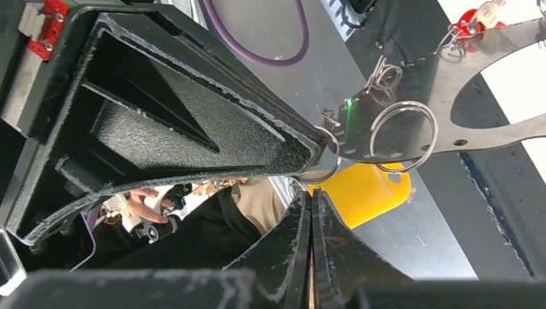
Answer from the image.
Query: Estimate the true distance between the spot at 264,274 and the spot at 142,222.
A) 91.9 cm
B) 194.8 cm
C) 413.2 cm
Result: A
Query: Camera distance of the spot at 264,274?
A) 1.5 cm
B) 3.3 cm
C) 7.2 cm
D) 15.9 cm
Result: C
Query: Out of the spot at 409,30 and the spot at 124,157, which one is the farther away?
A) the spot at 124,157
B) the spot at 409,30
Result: B
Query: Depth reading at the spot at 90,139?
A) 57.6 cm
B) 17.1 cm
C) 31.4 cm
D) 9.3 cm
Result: B
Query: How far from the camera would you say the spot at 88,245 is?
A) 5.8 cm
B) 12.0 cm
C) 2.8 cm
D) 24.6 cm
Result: D
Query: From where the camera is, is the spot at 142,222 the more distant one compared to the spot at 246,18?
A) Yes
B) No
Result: A
